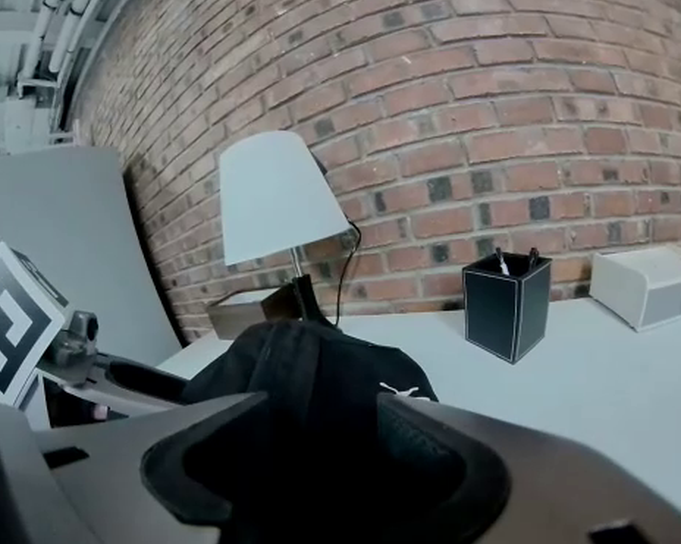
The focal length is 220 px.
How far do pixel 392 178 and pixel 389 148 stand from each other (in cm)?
5.4

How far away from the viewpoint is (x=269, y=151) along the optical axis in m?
0.274

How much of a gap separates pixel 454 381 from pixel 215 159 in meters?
0.691

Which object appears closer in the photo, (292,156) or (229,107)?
(292,156)

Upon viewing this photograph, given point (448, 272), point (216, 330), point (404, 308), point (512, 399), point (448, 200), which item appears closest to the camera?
point (512, 399)

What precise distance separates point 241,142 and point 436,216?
34.1 centimetres

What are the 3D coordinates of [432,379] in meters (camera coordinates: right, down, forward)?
(0.118, 0.134, 0.254)

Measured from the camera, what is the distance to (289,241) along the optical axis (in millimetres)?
272

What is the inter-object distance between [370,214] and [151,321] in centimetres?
83.5

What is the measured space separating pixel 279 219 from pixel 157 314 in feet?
2.484

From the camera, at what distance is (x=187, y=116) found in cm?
48.9

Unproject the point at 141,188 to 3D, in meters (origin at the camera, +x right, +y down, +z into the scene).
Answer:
(-0.764, -0.343, 0.650)

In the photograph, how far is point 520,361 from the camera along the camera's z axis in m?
0.233

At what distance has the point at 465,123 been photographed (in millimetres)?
322

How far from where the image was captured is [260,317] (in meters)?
0.436

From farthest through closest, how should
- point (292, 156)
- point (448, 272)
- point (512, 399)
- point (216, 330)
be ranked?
point (216, 330) > point (448, 272) > point (292, 156) > point (512, 399)

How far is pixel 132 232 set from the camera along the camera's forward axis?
0.609 metres

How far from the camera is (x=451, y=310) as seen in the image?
1.393 feet

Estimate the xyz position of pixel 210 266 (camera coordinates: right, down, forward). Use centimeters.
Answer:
(-40.3, -2.3, 62.4)

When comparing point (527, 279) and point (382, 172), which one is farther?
point (382, 172)

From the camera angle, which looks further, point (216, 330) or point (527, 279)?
point (216, 330)

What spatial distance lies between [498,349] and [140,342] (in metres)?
0.988

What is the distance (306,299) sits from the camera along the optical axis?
1.280 ft
